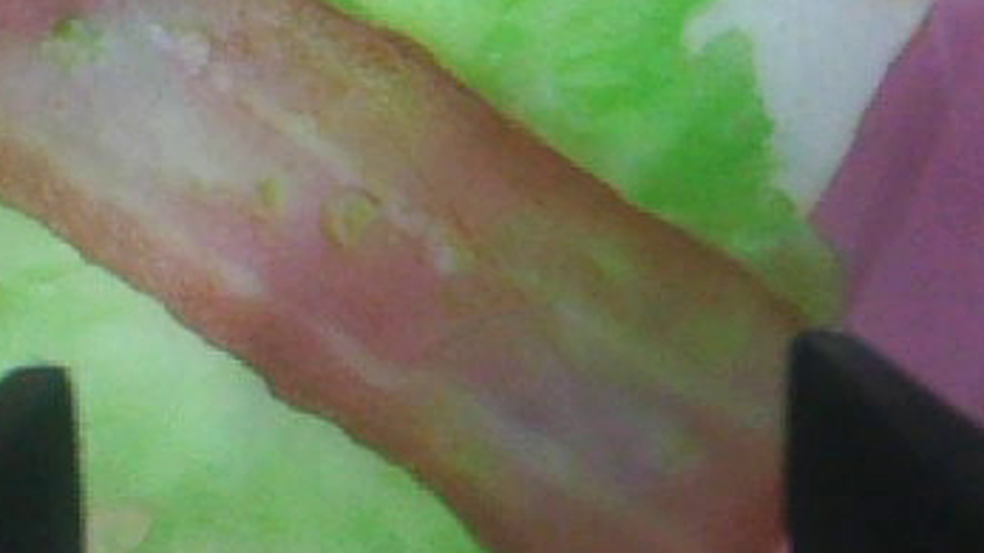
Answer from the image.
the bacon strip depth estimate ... 18 centimetres.
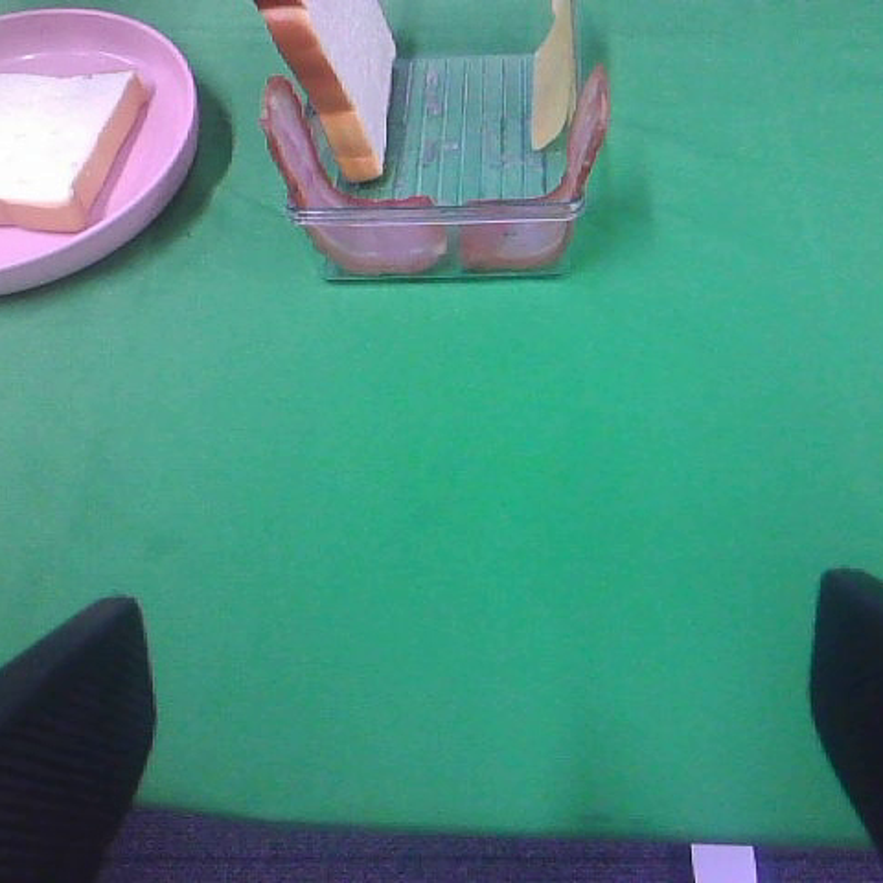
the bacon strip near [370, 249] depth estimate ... 42 centimetres.
